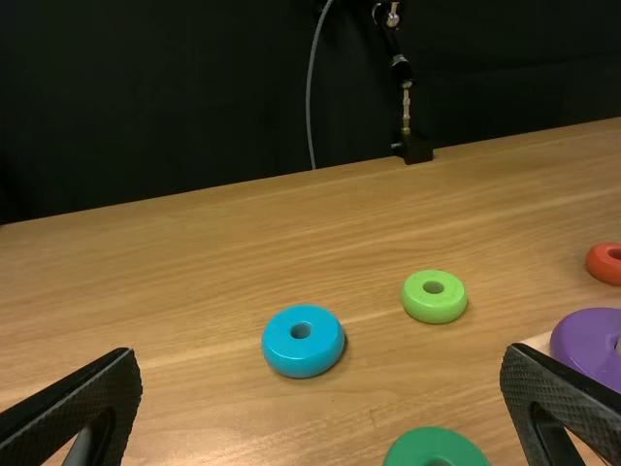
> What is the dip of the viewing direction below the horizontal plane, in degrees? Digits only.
30
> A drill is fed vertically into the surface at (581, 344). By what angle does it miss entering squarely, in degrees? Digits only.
3
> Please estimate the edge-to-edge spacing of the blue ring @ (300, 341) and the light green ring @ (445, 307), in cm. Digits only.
5.9
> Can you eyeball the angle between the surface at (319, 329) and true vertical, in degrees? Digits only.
87
